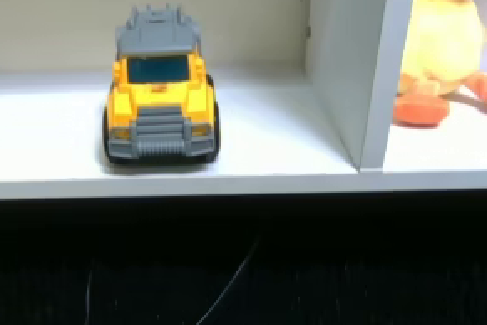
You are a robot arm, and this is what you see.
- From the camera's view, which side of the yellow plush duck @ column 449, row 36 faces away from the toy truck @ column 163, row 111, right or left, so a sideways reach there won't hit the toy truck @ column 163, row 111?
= right
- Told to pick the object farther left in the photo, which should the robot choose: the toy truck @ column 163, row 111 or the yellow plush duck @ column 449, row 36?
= the toy truck
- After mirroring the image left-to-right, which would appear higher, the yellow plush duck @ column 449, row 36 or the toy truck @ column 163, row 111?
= the yellow plush duck
